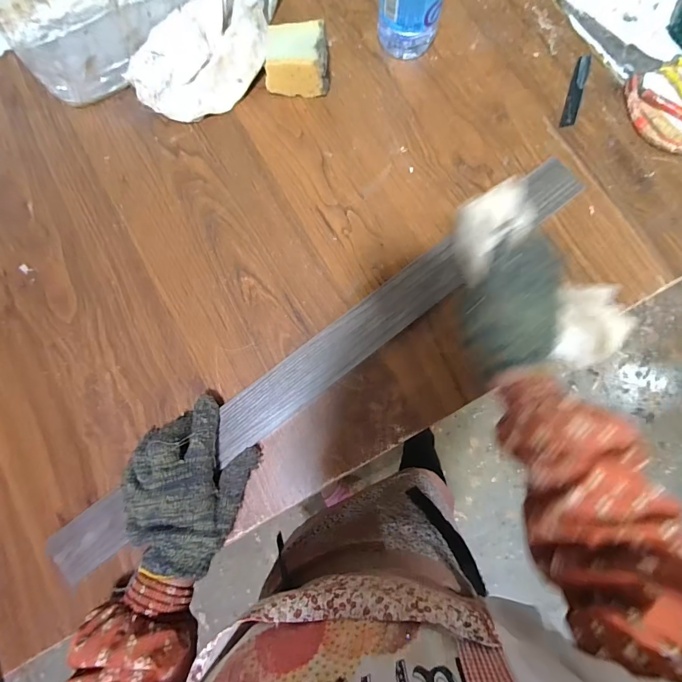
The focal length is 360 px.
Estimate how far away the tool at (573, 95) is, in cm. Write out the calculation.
Edges: (585, 54), (566, 127)
Actual size across the line of sight ~ 8.8 cm
Apparent size = sqrt((585 - 566)**2 + (127 - 54)**2) = 75 px
Depth = focal length * actual size / apparent size = 360 * 8.8 / 75 = 42.2 cm
